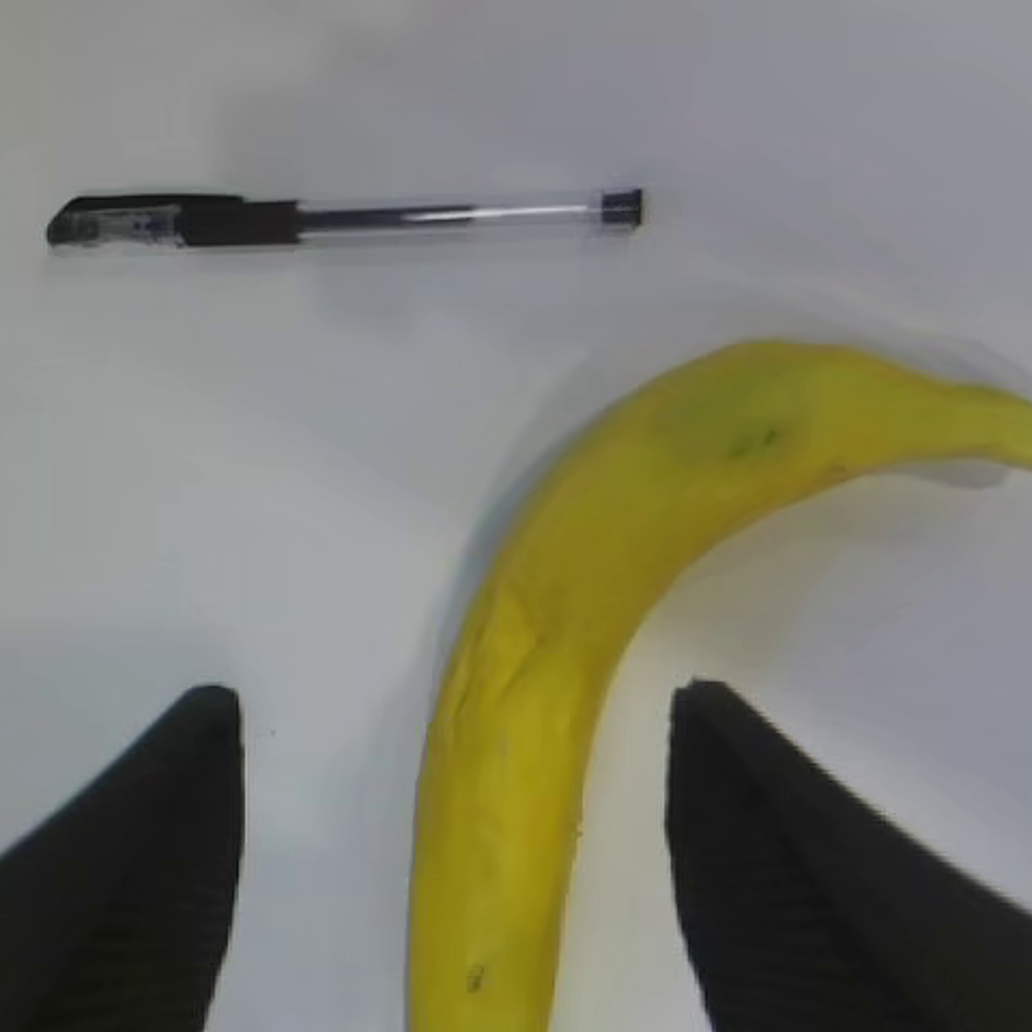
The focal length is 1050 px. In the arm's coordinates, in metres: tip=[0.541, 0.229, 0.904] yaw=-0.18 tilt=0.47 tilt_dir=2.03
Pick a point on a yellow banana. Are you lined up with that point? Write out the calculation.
Yellow banana: pixel (605, 583)
Where the gripper would land: (582, 646)
Offset right in the picture: about 0.005 m
Offset up in the picture: about 0.012 m
Picture right, in the arm's axes = (cos(yaw), sin(yaw)) = (cos(-0.18), sin(-0.18)) = (0.984, -0.179)
Picture up, in the arm's axes = (-sin(yaw), cos(yaw)) = (0.179, 0.984)
Move = offset right * picture right + offset up * picture up = 0.005 * (0.984, -0.179) + 0.012 * (0.179, 0.984) = (0.007, 0.011) m
Target = tip + move = (0.541, 0.229) + (0.007, 0.011) = (0.548, 0.240) m
Length of the move = sqrt(0.007^2 + 0.011^2) = 0.013 m
Lined up (within 0.02 m)? 0.013 < 0.02, so yes
